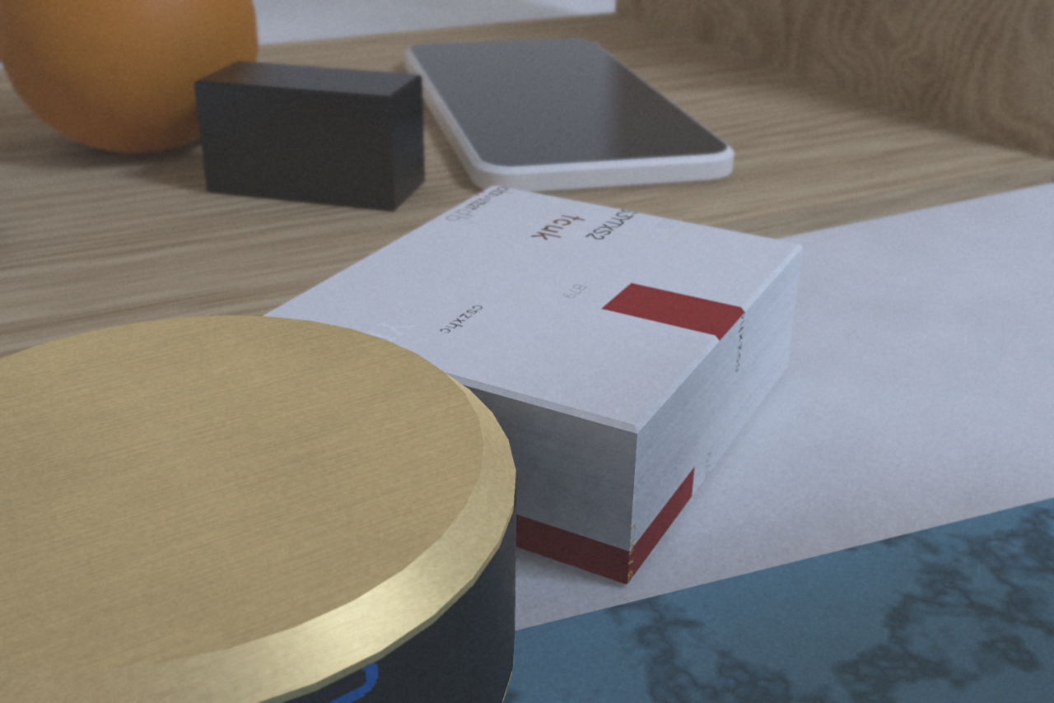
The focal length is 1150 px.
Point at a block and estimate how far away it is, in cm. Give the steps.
Position in the image: (312, 134)
Opposite edges: (199, 127), (423, 144)
Apparent size = √((423 − 199)² + (144 − 127)²) = 225 px
Actual size ≈ 5.8 cm
Depth = focal length × actual size / apparent size = 1150 × 5.8 / 225 = 29.6 cm
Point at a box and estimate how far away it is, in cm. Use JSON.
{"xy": [585, 351], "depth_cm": 18.2}
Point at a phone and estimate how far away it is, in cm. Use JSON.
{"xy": [561, 118], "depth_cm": 34.8}
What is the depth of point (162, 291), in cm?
25.2
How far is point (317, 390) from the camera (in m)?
0.15
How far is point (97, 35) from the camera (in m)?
0.30
